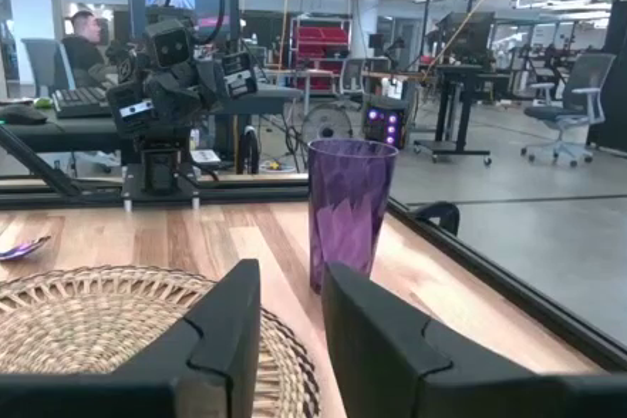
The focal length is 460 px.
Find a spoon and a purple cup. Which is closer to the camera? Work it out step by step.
Spoon: pixel (14, 253), depth ≈ 55.4 cm
Purple cup: pixel (350, 162), depth ≈ 42.5 cm
Depths: 42.5 < 55.4
Answer: purple cup
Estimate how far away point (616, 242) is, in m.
2.763
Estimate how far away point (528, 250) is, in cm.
262.8
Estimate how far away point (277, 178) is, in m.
0.863
